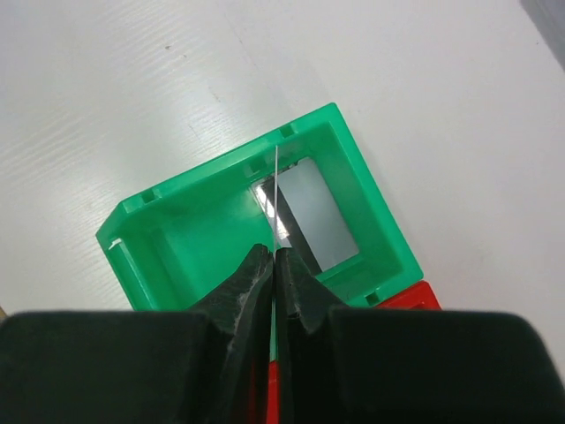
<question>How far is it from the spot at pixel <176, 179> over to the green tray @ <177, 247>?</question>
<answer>around 8.5 cm</answer>
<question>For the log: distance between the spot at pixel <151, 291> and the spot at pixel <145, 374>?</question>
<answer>around 21.5 cm</answer>
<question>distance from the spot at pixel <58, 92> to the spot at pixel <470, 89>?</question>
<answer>around 34.4 cm</answer>
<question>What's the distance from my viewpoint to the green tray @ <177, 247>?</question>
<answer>around 27.1 cm</answer>
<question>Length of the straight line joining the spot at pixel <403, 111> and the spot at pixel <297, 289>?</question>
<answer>around 24.7 cm</answer>
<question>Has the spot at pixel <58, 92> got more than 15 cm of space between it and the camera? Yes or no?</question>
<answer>yes</answer>
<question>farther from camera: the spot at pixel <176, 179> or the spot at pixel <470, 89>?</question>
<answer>the spot at pixel <470, 89></answer>
